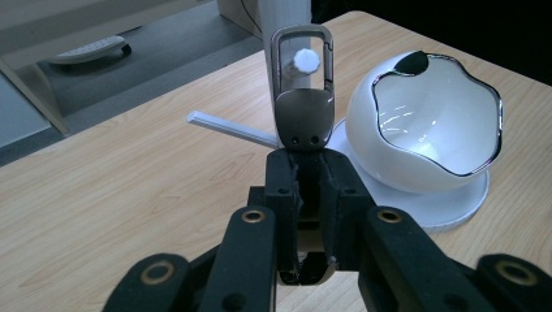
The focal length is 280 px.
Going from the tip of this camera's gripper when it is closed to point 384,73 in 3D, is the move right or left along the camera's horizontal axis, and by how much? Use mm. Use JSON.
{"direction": "right", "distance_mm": 83}

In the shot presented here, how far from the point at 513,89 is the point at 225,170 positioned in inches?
15.96

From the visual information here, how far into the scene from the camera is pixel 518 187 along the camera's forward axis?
11.36 inches

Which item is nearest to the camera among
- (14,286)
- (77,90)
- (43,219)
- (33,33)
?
(14,286)

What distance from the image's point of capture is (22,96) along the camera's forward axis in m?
1.095

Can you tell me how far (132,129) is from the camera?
38.0 cm

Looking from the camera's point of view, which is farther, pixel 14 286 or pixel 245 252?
pixel 14 286

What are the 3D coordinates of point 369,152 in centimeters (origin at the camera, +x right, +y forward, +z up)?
(8.1, 24.7, 0.3)

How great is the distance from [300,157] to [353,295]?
17.8 centimetres

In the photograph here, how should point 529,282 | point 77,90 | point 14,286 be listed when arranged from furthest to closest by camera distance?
point 77,90 > point 14,286 > point 529,282

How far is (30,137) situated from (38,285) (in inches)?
50.63

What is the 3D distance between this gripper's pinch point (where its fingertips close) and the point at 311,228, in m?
0.021

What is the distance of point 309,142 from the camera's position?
0.110 meters

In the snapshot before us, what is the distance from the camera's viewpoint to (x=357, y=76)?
43.1 cm

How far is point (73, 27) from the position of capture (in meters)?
1.105

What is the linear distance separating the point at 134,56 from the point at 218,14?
2.063ft

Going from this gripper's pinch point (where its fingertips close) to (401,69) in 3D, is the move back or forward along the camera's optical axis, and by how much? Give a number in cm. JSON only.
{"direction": "forward", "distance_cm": 12.5}

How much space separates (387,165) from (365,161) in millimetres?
27

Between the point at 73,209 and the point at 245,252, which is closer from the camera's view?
the point at 245,252

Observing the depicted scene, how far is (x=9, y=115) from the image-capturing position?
110.8 cm

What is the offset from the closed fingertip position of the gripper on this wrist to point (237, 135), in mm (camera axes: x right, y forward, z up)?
(-30, 40, 18)

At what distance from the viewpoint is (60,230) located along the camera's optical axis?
0.949ft

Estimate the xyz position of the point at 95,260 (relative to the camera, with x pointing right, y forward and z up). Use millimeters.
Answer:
(-172, 267, -100)

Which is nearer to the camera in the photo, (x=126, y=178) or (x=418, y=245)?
(x=418, y=245)

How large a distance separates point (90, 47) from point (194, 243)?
1687 mm

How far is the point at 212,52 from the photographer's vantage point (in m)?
1.585

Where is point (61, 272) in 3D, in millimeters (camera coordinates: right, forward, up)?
(-200, 262, -109)
